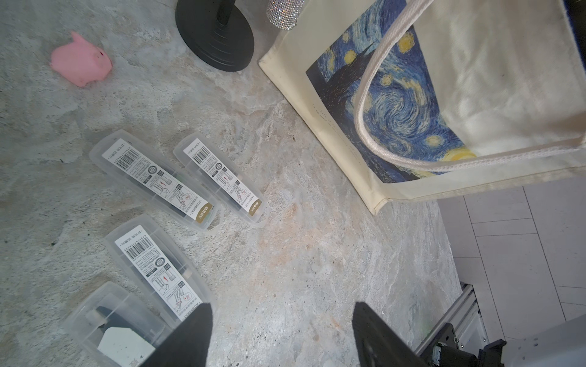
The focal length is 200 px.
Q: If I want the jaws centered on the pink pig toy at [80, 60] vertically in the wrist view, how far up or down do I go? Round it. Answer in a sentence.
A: From the hand camera's perspective, the pink pig toy at [80, 60] is offset from the gripper centerline by 11 centimeters up.
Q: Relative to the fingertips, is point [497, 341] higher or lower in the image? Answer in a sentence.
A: Point [497, 341] is lower in the image.
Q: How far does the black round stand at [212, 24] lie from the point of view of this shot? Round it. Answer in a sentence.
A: From where the picture was taken, the black round stand at [212, 24] is about 29 centimeters away.
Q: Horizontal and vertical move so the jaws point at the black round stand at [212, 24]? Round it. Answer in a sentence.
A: Lining up the fingers on the black round stand at [212, 24] means moving them 10 centimeters left and 16 centimeters up.
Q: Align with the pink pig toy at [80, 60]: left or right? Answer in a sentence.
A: To grasp the pink pig toy at [80, 60], the jaws have to slide left.
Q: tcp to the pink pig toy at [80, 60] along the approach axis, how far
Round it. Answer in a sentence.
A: The pink pig toy at [80, 60] lies ahead of the gripper tips, along the gripper axis, by 16 centimeters.
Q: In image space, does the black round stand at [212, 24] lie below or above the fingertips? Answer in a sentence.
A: In the image, the black round stand at [212, 24] is above the fingertips.
